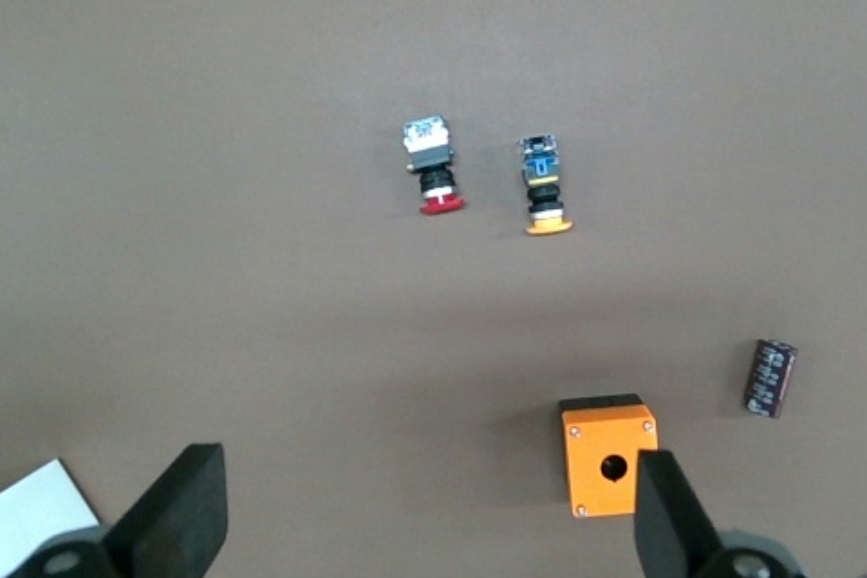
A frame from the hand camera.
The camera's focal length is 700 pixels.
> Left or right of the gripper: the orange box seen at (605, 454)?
right
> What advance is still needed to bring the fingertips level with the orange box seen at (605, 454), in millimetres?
around 376 mm
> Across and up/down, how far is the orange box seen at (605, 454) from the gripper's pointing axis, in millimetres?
right 113 mm, down 179 mm
